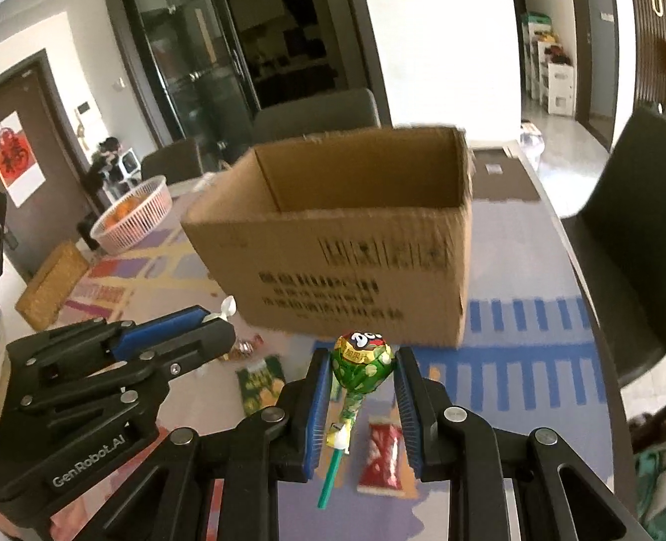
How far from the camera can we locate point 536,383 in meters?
0.204

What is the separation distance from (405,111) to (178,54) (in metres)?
1.424

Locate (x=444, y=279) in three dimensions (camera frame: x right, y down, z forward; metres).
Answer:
(0.072, 0.006, 0.189)

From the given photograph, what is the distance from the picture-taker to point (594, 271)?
489 mm

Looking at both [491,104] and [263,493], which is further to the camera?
[491,104]

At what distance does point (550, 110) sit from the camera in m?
2.378

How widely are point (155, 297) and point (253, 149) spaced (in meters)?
0.292

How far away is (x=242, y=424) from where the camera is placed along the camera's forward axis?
7.2cm

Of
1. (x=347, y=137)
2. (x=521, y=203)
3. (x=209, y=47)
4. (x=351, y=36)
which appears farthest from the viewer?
(x=209, y=47)

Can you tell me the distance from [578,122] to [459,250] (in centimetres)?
351.9

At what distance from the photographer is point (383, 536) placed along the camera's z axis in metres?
0.158

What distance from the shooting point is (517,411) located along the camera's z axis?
195 millimetres

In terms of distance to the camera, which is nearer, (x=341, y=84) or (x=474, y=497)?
(x=474, y=497)

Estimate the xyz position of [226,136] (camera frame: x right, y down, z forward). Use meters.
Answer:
(-0.690, -0.845, 1.743)

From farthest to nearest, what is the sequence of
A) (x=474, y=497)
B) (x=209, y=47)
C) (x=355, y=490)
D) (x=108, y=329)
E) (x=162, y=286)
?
1. (x=209, y=47)
2. (x=162, y=286)
3. (x=355, y=490)
4. (x=108, y=329)
5. (x=474, y=497)

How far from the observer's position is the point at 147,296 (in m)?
0.454

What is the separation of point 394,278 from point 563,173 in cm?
217.4

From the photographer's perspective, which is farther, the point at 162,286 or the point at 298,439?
the point at 162,286

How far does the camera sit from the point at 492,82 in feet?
3.254

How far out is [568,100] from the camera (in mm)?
2165

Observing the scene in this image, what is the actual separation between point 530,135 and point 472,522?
2123mm

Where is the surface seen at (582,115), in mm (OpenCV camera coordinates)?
(2604, -1690, 2151)

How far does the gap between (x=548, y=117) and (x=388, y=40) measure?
8.190 feet
